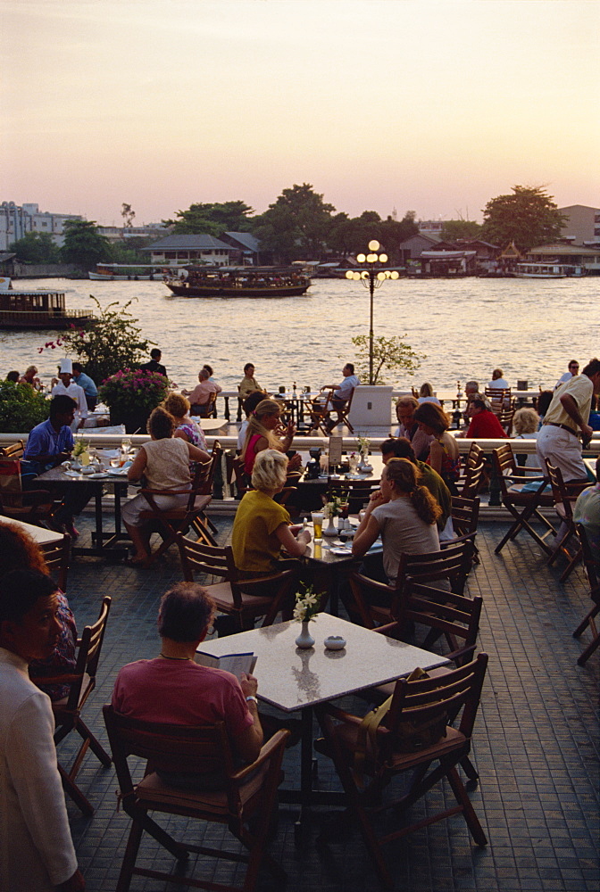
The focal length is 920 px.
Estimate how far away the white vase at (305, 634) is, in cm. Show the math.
Edge pixels: (302, 621), (310, 648)
Physical size: about 11.0 cm
Size in pixels = sqrt((310 - 302)^2 + (648 - 621)^2) = 28 px
Distance from the camera = focal length * physical size / size in pixels = 920 * 11.0 / 28 = 361.4 cm
